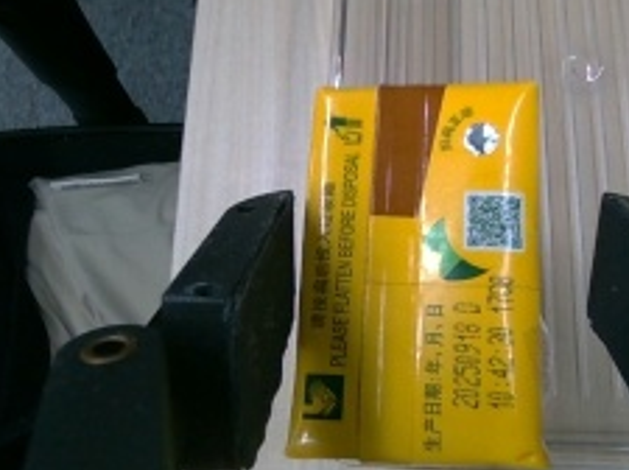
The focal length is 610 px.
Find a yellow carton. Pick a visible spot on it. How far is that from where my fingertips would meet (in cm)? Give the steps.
Where the fingertips would meet: at (433, 225), depth ≈ 11.2 cm
Yellow carton: at (420, 353), depth ≈ 9.5 cm
Ahead = object depth − fingertip depth = 9.5 − 11.2 = -1.7 cm
Right of the fingertips ≈ -0.3 cm
Down from the fingertips ≈ 1.9 cm
Distance = √(ahead² + right² + down²) = √((-1.7)² + (-0.3)² + 1.9²) = 2.6 cm
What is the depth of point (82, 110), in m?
0.50
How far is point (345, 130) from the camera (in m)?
0.11
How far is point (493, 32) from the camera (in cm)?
23.9
